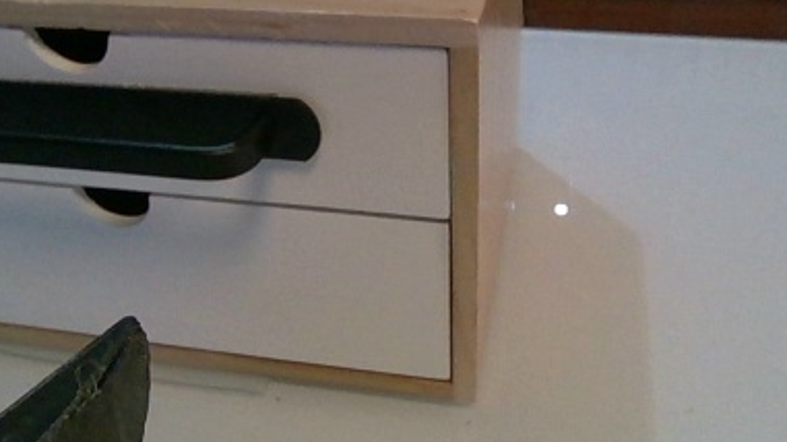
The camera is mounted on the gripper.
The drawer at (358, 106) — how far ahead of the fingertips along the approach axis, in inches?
Around 8.7 inches.
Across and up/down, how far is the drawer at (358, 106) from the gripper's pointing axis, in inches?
1.3 inches left / 2.9 inches down.
